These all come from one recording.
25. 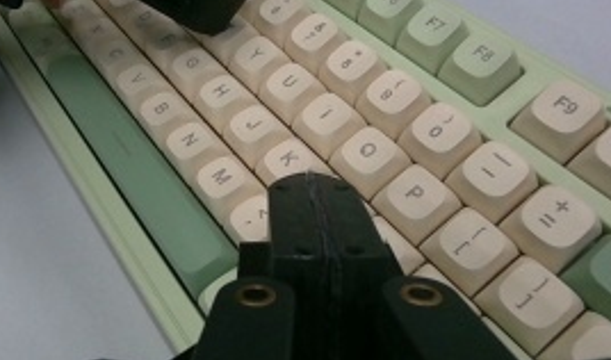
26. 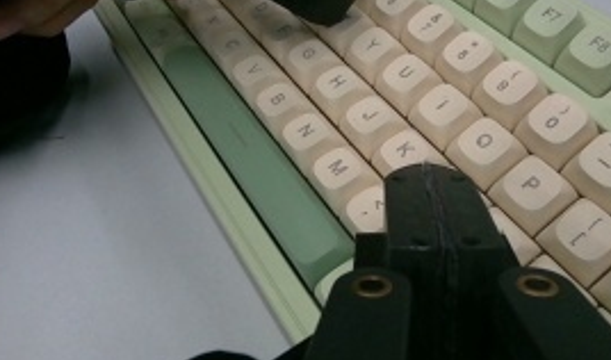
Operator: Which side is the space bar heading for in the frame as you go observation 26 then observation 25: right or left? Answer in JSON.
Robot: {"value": "left"}
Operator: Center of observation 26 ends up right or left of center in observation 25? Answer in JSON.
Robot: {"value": "left"}
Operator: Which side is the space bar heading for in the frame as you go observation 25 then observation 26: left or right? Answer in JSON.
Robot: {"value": "right"}
